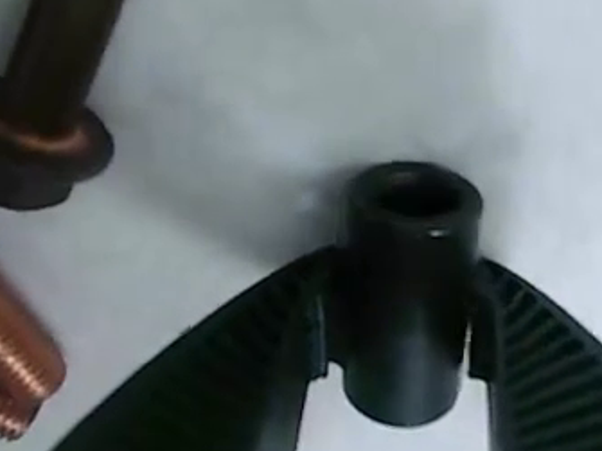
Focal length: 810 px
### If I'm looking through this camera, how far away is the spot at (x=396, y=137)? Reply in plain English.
Roughly 113 mm from the viewpoint.

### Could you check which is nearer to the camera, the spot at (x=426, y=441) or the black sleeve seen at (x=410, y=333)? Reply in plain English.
The black sleeve seen at (x=410, y=333) is closest.

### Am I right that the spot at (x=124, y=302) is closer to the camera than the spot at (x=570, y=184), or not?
no

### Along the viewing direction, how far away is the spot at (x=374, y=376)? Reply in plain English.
Depth: 125 mm.

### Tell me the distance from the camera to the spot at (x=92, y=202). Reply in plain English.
About 129 mm from the camera.

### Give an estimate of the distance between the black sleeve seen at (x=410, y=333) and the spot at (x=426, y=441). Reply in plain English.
Best guess: 41 mm.

